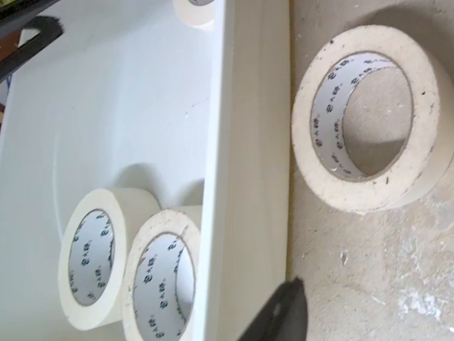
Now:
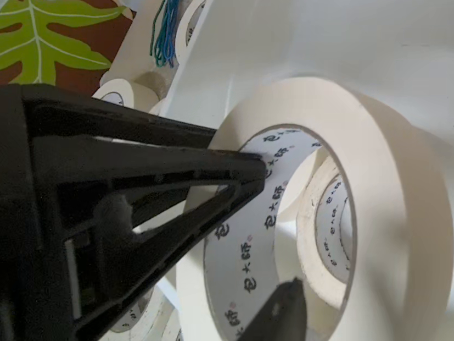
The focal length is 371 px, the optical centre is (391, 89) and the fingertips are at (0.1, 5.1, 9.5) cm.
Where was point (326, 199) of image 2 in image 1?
[143, 276]
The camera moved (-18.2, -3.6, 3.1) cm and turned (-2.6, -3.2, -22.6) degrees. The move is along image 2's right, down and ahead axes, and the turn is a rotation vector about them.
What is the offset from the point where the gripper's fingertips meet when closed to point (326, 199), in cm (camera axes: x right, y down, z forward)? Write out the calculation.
Same point in image 1: (143, 276)
Lens distortion: small
Corrected for the turn = (143, 276) rotated by (2.6, 3.2, 22.6) degrees = (129, 150)
Shift in x = 129 - 326 = -197 px
Pixels from centre = 129 - 391 = -262 px
Depth = (focal length * move right - pixels from centre * move ahead) / shift = (371 * (-18.2) - (-262) * 3.1) / (-197) = (-6752.2 - (-812.2)) / (-197) = -5940 / (-197) = 30.2 cm
Right of the camera ~ -5.3 cm
Down from the camera ~ 8.3 cm
From the fingertips = (right, down, depth) - fingertips = (-5.3, 8.3, 30.2) - (0.1, 5.1, 9.5) = (-5.4, 3.2, 20.7) cm
If I closed now, would that point be between the fingertips? no
